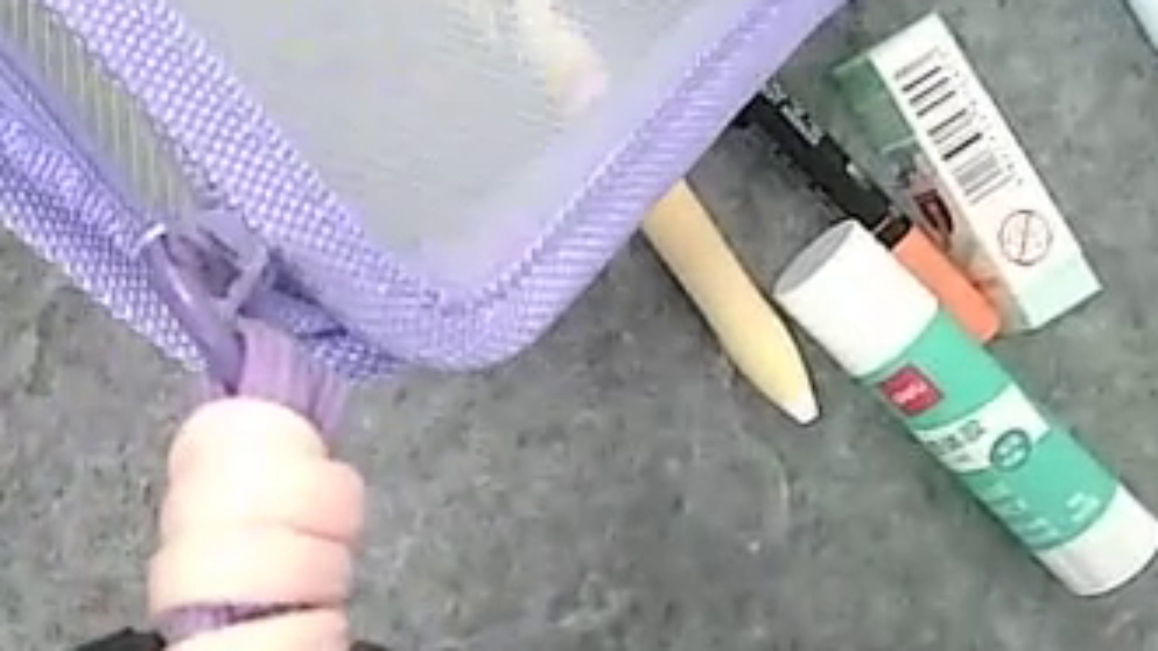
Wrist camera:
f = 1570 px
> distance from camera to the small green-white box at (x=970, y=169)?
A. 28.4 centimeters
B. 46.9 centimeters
A
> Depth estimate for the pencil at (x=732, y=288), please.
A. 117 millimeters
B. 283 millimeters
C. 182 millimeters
B
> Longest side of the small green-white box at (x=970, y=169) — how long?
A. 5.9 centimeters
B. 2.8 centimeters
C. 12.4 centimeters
A
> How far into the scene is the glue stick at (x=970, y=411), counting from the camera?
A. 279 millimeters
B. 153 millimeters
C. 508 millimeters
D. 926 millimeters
A
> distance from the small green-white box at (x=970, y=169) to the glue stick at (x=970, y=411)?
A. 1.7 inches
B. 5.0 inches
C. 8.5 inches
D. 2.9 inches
A
